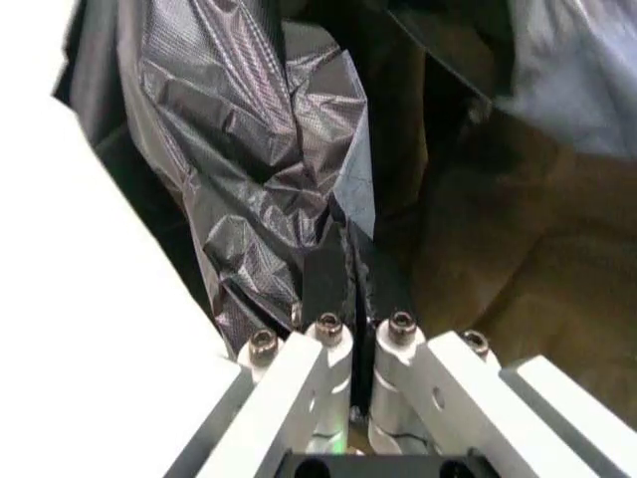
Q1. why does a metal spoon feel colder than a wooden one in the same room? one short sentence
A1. metal conducts heat away from your hand faster than wood does.

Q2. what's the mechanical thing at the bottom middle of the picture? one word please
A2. gripper

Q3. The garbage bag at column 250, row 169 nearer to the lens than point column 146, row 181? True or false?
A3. True.

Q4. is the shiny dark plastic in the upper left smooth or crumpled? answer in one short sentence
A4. it's crumpled, with lots of creases.

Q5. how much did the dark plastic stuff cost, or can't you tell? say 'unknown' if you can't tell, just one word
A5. unknown

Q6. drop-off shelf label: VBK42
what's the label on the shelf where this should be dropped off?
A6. it's VBK42

